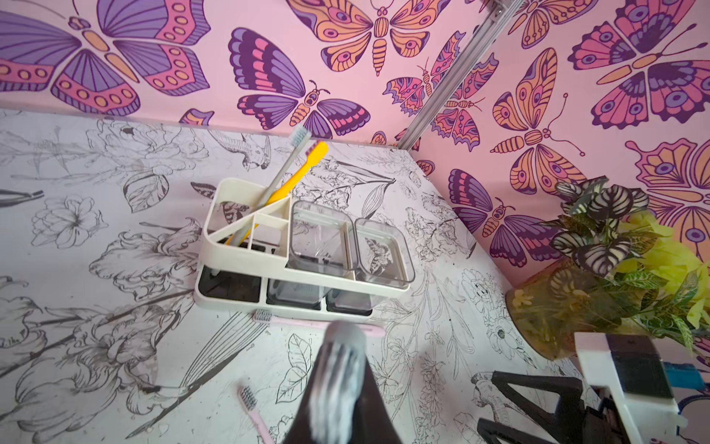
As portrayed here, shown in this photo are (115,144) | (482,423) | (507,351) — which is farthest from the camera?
(507,351)

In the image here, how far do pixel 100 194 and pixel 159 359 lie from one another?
0.196 meters

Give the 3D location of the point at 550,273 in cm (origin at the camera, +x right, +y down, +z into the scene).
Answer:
(40.6, 10.3, 48.7)

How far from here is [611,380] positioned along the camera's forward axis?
19.0 cm

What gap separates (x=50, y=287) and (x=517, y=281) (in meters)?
0.824

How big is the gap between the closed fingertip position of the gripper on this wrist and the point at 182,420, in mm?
211

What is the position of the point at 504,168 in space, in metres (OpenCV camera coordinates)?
(0.412, -0.118, 0.634)

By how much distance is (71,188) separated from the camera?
10.93 inches

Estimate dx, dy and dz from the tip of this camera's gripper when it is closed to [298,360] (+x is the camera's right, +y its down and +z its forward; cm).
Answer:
(-5.0, 10.1, 18.6)

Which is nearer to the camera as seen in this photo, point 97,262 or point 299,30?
point 97,262

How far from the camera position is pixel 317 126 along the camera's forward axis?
1.980ft

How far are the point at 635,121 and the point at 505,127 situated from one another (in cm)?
21.6

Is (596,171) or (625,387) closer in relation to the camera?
(625,387)

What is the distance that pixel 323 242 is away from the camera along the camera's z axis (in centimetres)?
26.9

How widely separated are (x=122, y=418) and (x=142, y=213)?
19.6cm

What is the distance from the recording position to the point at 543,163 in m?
0.572

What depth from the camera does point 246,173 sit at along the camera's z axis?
41.7cm

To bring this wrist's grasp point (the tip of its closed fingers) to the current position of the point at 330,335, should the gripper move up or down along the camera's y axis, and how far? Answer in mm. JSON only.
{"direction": "up", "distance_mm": 18}

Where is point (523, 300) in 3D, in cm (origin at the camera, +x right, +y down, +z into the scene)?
(37.5, 16.2, 51.7)

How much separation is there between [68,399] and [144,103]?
0.377 m

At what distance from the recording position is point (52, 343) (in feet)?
0.665

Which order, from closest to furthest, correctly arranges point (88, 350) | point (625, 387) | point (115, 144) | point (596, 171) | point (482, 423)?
point (625, 387) → point (88, 350) → point (482, 423) → point (115, 144) → point (596, 171)

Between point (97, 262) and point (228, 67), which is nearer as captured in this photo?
point (97, 262)

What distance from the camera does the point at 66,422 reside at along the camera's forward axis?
7.19 inches

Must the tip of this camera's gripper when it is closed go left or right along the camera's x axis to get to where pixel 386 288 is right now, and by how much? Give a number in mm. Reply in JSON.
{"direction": "right", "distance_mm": 48}

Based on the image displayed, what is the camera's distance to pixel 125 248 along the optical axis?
26.8 centimetres

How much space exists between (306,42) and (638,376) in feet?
1.841
